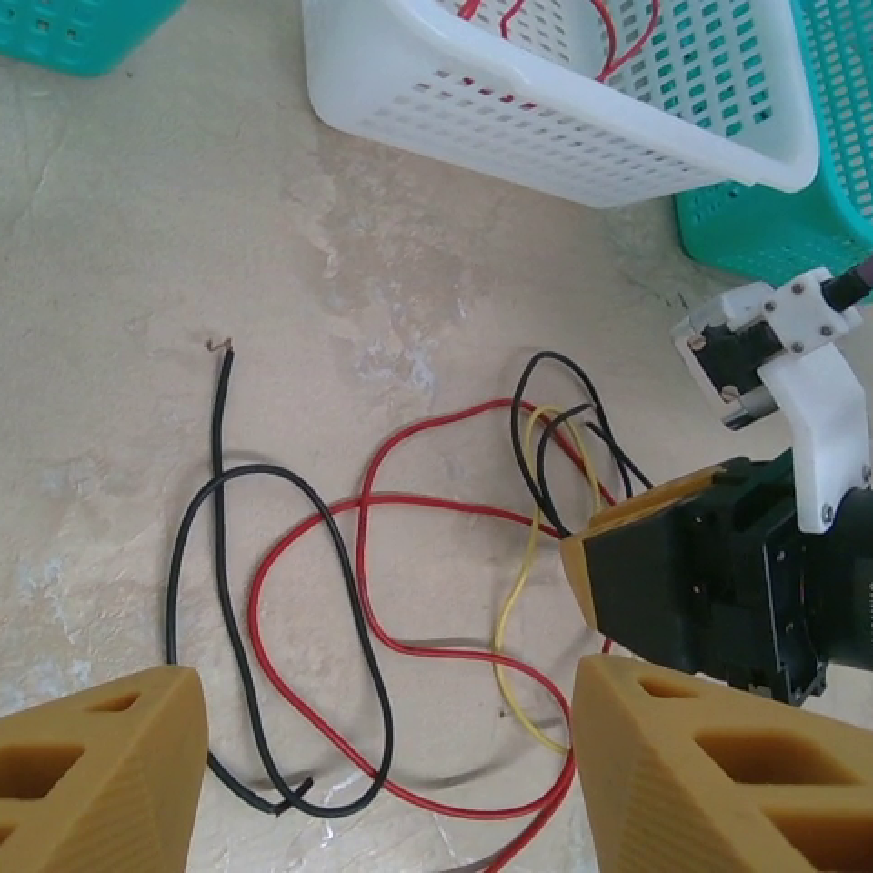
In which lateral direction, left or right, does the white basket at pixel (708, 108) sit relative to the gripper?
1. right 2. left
1
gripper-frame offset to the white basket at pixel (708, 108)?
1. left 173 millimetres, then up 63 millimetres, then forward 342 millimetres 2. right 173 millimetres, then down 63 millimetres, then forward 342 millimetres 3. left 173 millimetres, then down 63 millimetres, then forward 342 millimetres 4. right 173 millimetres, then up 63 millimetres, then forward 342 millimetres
4
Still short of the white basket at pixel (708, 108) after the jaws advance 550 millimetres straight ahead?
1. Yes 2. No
2
